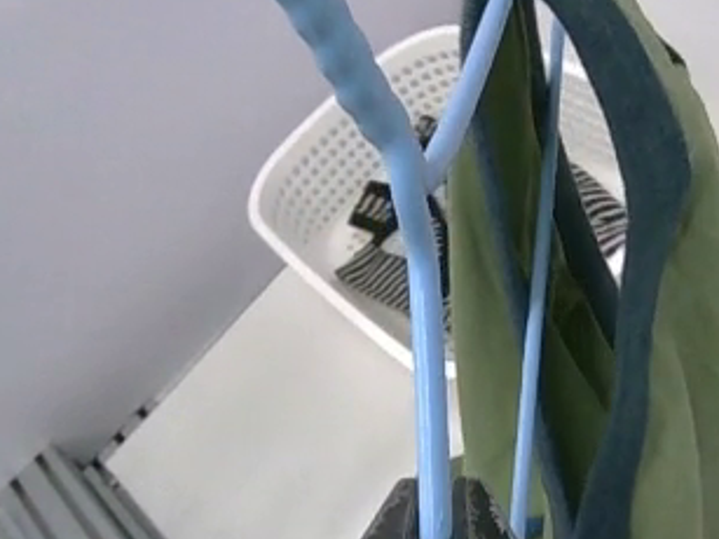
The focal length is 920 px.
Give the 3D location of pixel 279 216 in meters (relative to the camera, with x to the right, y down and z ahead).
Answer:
(-0.063, -0.042, 0.776)

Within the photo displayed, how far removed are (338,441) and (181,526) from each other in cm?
14.2

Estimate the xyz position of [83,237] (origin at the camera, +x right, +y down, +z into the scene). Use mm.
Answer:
(-230, -24, 811)

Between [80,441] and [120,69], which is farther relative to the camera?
[80,441]

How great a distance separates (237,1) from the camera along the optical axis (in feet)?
2.700

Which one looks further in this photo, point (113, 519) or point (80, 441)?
point (80, 441)

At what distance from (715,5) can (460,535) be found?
2.479ft

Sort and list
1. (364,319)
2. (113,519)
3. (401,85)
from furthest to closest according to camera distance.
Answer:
1. (401,85)
2. (113,519)
3. (364,319)

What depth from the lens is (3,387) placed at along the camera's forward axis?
813 mm

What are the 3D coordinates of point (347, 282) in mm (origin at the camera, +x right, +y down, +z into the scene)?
(-8, 12, 757)

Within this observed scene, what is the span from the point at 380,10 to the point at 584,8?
74.5 cm

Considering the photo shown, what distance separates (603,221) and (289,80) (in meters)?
0.356

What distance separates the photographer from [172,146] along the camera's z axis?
830 mm

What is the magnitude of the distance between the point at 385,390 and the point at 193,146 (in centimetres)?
29.9

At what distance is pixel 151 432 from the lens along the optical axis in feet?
2.609

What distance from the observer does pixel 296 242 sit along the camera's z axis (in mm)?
777

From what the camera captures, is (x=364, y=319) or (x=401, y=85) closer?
(x=364, y=319)

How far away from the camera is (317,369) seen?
2.415 ft

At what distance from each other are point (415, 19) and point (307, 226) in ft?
0.866

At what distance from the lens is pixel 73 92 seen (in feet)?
2.537

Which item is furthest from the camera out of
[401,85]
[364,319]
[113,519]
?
[401,85]

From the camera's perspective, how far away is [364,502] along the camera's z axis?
24.51 inches

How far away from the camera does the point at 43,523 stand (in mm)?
770
